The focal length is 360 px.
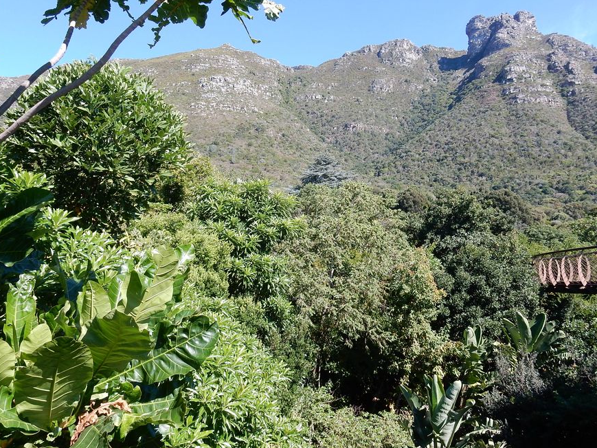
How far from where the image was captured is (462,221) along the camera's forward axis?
18914mm

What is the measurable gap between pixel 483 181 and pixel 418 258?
39.4 meters

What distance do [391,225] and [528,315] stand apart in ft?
22.9

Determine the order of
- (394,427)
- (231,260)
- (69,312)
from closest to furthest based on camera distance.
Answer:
(69,312)
(231,260)
(394,427)

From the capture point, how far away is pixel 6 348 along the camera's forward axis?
54.5 inches

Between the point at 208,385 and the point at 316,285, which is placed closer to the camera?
the point at 208,385

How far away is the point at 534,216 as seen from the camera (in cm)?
3152

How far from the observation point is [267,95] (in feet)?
249

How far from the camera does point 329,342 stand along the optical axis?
1214 cm

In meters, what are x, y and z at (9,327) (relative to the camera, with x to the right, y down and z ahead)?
(-1.23, 0.44, 1.55)

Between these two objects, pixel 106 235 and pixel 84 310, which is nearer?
pixel 84 310

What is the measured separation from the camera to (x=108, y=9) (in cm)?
164

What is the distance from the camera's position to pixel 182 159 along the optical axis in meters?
4.73

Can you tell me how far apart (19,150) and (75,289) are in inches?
122

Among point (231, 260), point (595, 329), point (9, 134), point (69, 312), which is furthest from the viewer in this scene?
point (595, 329)

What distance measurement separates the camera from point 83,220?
496cm

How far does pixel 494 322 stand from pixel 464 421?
5054mm

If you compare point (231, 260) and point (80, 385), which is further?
point (231, 260)

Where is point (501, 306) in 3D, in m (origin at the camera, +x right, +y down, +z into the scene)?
(7.75, 3.15, 13.69)

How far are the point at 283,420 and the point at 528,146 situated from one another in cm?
5694

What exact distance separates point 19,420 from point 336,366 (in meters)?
12.8

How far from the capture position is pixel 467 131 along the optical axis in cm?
5720

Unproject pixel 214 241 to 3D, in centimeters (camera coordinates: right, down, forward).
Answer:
(-151, 31, 648)
